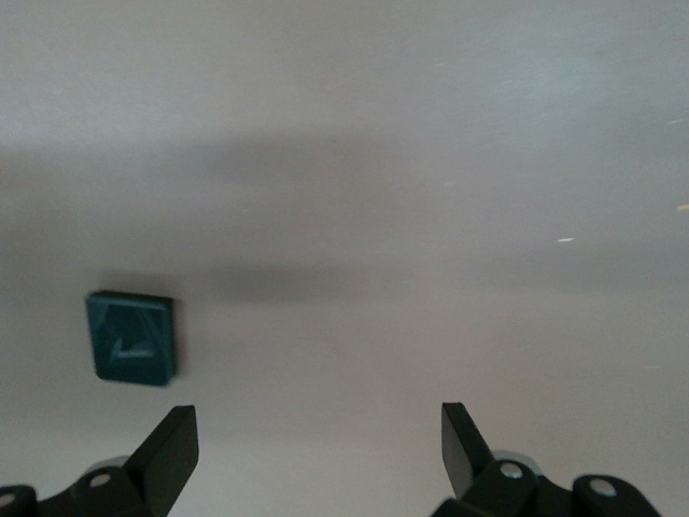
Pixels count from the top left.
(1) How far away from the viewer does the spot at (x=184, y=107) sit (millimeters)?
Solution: roughly 308 mm
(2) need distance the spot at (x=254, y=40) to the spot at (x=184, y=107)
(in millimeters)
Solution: roughly 71 mm
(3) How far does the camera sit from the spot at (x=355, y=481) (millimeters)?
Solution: roughly 406 mm
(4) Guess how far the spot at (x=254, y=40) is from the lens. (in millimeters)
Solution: roughly 289 mm
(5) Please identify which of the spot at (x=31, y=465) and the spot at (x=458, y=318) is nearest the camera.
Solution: the spot at (x=458, y=318)
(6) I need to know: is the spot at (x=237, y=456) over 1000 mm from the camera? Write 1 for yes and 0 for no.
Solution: 0
